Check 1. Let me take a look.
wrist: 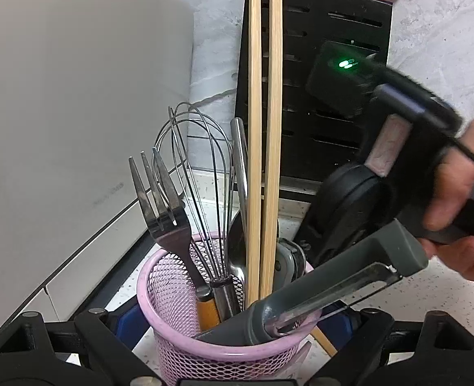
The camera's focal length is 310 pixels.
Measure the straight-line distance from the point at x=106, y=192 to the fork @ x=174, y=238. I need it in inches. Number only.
4.7

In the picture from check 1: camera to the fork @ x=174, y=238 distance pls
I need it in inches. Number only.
5.6

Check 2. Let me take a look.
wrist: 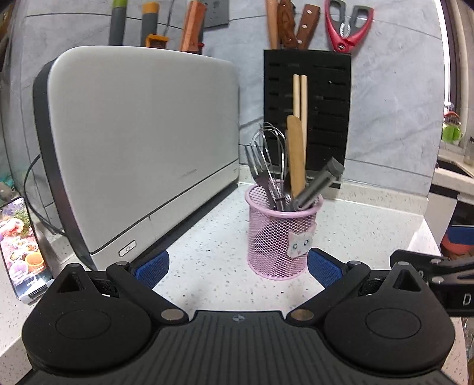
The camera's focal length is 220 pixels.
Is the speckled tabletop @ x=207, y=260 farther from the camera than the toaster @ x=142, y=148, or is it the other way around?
speckled tabletop

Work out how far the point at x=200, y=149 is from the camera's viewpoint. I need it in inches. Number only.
13.9

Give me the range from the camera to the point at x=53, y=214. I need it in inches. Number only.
10.0

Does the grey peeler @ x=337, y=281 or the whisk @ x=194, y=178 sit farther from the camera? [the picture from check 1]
whisk

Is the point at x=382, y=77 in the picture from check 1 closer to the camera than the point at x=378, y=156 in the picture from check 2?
Yes

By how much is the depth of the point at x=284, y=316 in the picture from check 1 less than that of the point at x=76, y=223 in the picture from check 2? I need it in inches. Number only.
3.2

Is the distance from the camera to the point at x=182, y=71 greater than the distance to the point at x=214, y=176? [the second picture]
No

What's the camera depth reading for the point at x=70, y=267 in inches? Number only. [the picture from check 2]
3.1

